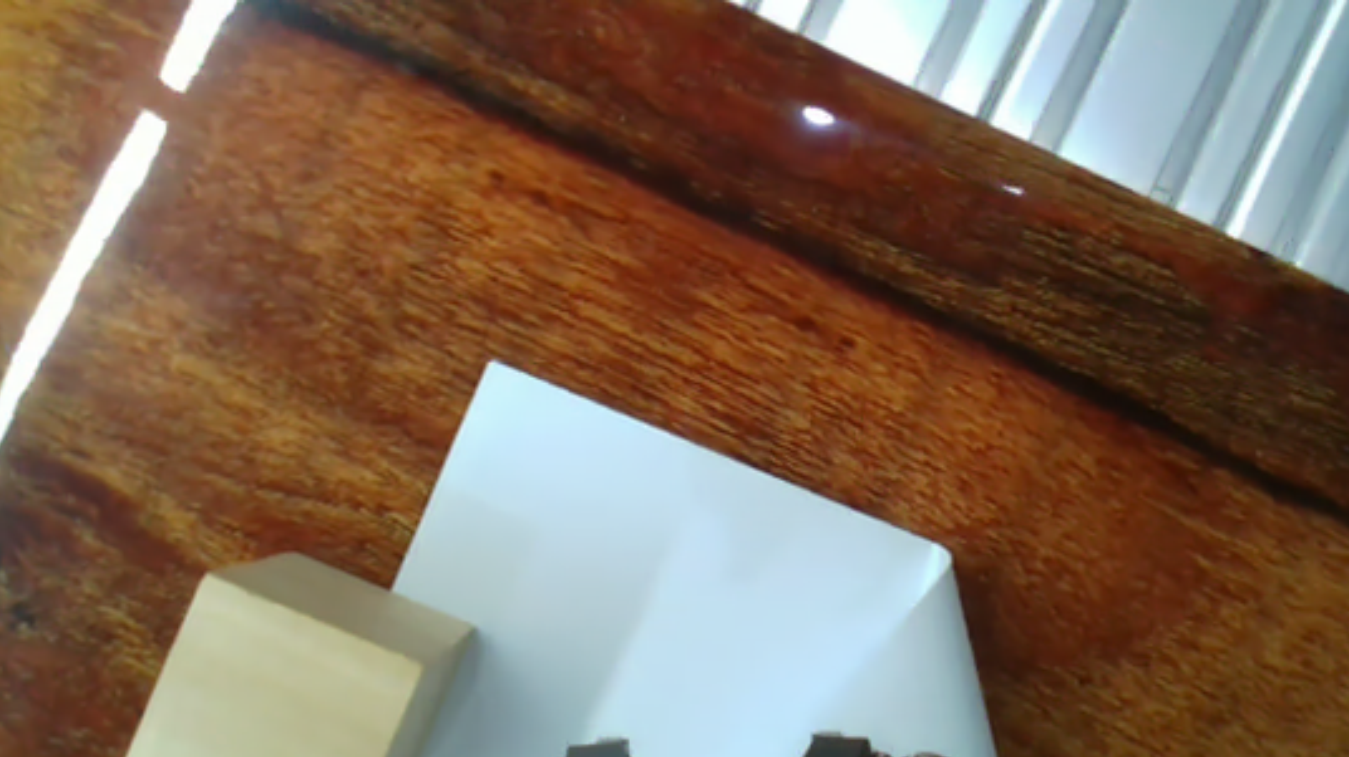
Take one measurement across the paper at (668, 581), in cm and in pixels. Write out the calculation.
Actual size ≈ 15.9 cm
Endpoints: (426, 605), (947, 555)
Size in the image = √((947 - 426)² + (605 - 555)²) = 523 px
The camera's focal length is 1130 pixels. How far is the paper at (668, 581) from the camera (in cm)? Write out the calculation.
Depth = focal length · actual size / size in the image = 1130 · 15.9 / 523 = 34.4 cm
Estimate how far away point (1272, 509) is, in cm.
34.6
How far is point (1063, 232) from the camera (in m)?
0.348
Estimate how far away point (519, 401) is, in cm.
34.5
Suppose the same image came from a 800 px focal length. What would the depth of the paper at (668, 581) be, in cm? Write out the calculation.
Depth = focal length · actual size / size in the image = 800 · 15.9 / 523 = 24.3 cm
